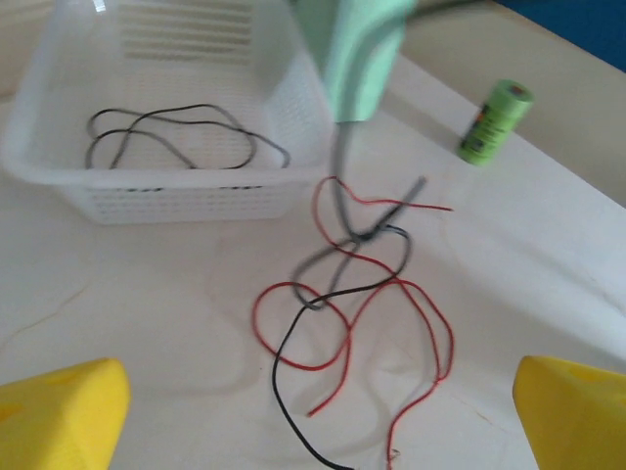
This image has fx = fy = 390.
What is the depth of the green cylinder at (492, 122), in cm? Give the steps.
Real size ≈ 5.0 cm
Endpoints: (478, 111), (508, 134)
Apparent size = √((508 - 478)² + (134 - 111)²) = 38 px
Depth = focal length · real size / apparent size = 390 · 5.0 / 38 = 51.3 cm
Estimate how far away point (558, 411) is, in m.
0.08
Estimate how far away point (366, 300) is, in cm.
37.8
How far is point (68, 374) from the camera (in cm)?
8.3
